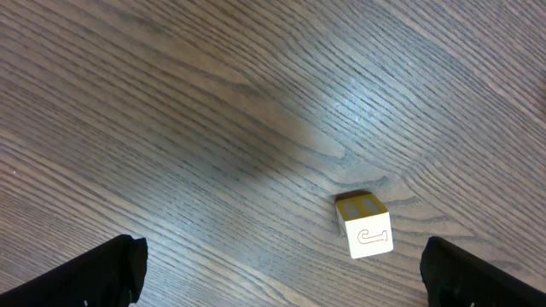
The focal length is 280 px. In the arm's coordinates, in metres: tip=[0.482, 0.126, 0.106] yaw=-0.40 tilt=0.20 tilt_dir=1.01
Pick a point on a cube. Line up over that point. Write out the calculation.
Cube: at (363, 213)
Where the gripper would land: (268, 162)
Error right in the picture ≈ 0.063 m
Error up in the picture ≈ -0.029 m
Picture right, in the arm's axes = (cos(yaw), sin(yaw)) = (cos(-0.40), sin(-0.40)) = (0.921, -0.389)
Picture up, in the arm's axes = (-sin(yaw), cos(yaw)) = (0.389, 0.921)
Move = error right · picture right + error up · picture up = 0.063 · (0.921, -0.389) + (-0.029) · (0.389, 0.921) = (0.047, -0.051) m
New position = tip + move = (0.482, 0.126) + (0.047, -0.051) = (0.529, 0.075) m
Distance to move = √(0.047² + (-0.051)²) = 0.069 m
Already lined up (within 0.02 m)? 0.069 ≥ 0.02, so no
